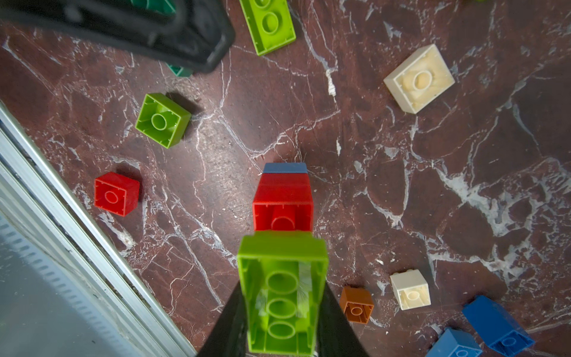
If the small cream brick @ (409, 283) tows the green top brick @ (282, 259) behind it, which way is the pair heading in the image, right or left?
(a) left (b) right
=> (b) right
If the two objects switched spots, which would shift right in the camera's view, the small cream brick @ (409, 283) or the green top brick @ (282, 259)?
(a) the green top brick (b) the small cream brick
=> (a) the green top brick
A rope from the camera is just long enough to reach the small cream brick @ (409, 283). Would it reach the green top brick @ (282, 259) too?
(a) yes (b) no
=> (a) yes
